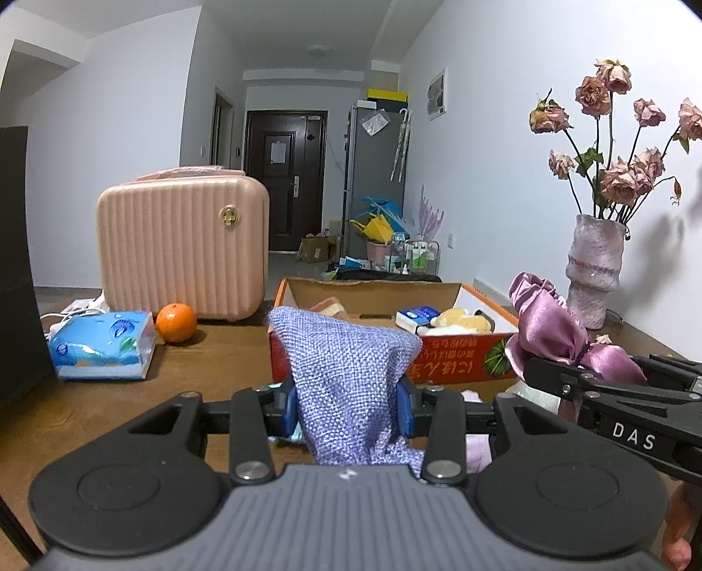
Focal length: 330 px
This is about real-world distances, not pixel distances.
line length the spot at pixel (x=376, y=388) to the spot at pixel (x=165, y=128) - 2.88 m
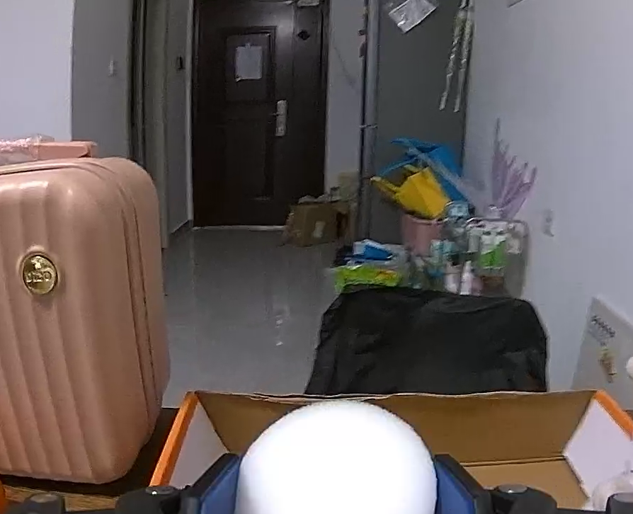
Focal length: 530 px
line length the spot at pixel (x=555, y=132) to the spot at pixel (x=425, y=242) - 0.97 m
